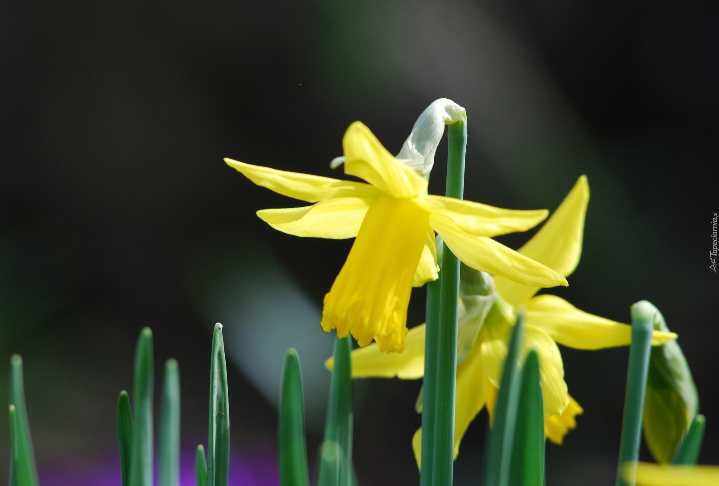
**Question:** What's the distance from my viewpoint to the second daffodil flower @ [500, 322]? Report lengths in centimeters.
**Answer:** Approx. 15.7 centimeters

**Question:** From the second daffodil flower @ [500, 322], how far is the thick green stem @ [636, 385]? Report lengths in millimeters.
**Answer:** Approx. 38 millimeters

